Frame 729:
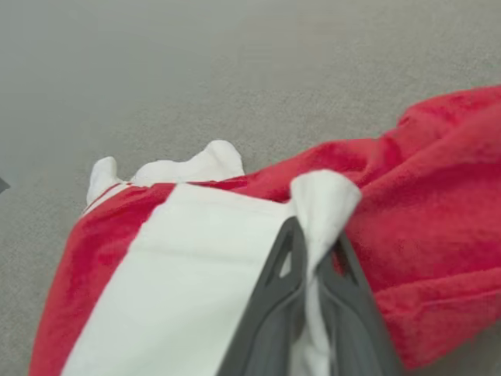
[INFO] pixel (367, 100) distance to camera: 274 mm.
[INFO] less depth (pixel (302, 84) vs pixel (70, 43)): Pixel (302, 84).
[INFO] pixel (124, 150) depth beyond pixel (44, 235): 55 mm.
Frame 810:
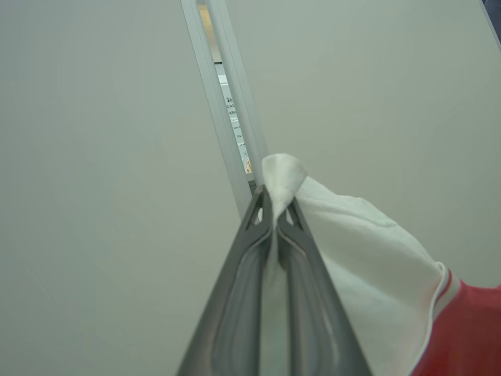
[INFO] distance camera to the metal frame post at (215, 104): 465 mm.
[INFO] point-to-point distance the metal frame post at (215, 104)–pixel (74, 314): 387 mm.
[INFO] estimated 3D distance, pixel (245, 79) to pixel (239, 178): 199 mm.
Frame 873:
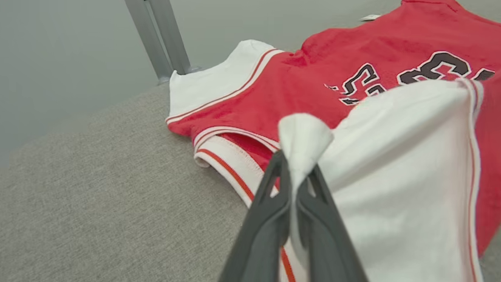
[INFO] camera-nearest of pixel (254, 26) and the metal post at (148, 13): The metal post at (148, 13).
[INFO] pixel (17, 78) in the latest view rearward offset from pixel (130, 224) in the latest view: 331 mm.
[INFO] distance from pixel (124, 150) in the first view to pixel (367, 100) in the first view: 198 mm.
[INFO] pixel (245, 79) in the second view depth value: 493 mm.
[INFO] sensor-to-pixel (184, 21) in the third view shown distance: 643 mm.
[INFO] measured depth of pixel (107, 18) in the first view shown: 661 mm.
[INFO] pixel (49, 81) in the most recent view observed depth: 569 mm.
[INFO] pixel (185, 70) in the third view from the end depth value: 423 mm.
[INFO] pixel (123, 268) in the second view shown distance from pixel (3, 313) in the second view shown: 153 mm.
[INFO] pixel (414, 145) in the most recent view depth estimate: 129 mm.
